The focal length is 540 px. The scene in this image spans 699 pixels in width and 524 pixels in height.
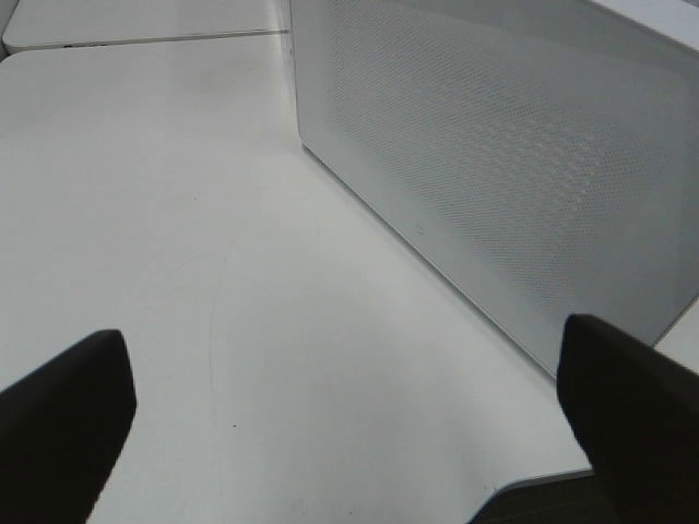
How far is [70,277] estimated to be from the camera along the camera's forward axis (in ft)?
1.468

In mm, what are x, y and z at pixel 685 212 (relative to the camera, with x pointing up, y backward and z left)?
(11, -239, -148)

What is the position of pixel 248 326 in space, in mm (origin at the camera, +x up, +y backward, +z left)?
(-69, -419, 77)

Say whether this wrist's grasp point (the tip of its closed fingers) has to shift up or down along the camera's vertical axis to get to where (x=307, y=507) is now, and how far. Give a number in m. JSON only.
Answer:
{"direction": "down", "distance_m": 0.136}

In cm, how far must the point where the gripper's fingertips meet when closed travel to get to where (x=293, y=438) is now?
26.8

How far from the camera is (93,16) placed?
708 millimetres

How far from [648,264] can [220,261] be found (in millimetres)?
320

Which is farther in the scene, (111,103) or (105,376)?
(111,103)

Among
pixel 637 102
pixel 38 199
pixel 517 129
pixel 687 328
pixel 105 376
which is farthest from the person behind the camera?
pixel 38 199

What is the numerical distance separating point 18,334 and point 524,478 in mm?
379

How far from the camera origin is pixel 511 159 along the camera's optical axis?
1.026 ft

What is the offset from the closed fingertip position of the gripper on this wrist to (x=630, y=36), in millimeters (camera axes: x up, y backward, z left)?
(114, -101, -116)

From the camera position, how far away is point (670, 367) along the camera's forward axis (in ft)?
0.308

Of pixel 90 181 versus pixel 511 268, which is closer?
pixel 511 268

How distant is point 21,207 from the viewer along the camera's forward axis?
1.629 ft

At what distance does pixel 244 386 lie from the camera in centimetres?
38.8

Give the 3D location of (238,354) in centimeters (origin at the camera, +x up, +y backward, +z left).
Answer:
(-8.7, -40.4, 8.1)

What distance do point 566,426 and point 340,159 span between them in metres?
0.282

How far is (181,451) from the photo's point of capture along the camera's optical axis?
360 mm

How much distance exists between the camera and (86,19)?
70.4cm

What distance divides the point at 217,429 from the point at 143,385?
6.5 cm

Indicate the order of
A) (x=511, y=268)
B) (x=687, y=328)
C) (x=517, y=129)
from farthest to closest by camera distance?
1. (x=687, y=328)
2. (x=511, y=268)
3. (x=517, y=129)

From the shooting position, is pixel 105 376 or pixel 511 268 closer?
pixel 105 376

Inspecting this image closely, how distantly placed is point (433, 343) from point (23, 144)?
45.3 cm

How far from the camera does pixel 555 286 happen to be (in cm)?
33.2

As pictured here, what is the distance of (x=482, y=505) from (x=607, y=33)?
0.912 ft

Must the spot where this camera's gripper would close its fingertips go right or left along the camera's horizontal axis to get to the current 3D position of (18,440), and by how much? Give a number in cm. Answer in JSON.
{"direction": "left", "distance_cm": 5.0}
